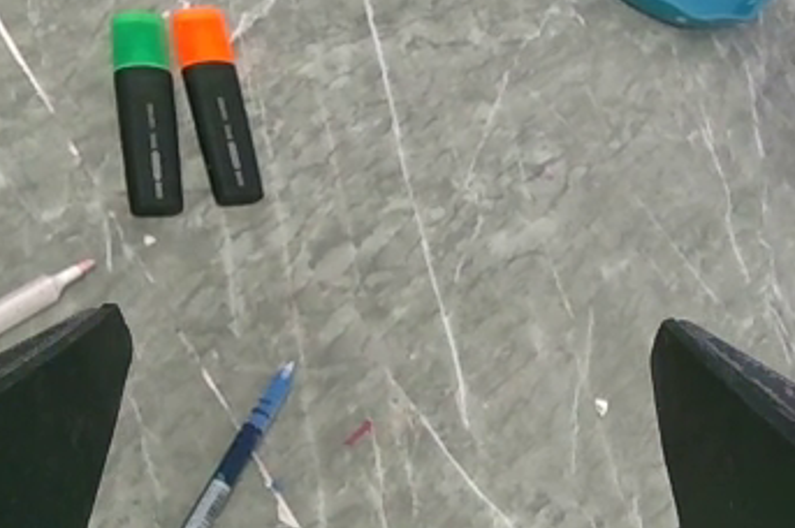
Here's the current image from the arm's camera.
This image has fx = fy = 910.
Q1. If the camera were rotated 180 degrees about its viewing axis, would the green cap at pixel (137, 31) appear to the right of the gripper?
A1. yes

Q2. Suppose a toy car drives from the orange cap at pixel (200, 26) straight to the photo's right side. Does it have to cross the middle of the photo?
A2. yes

Q3. Which way should the gripper move sideways to back away from the green cap at pixel (137, 31), left or right, from the camera's view?
A3. right

